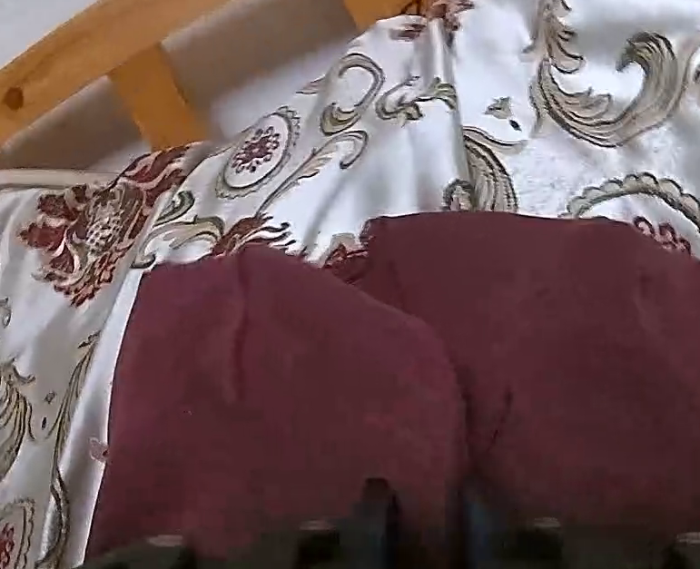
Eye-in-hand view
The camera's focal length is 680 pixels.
The point at (285, 20) lies at roughly 47.9 centimeters from the camera.
Seen from the camera, the point at (626, 108) lies at a depth of 24.6 centimeters.
A string stretched from the point at (626, 108) to the point at (273, 99) would measure 32.6 centimeters.
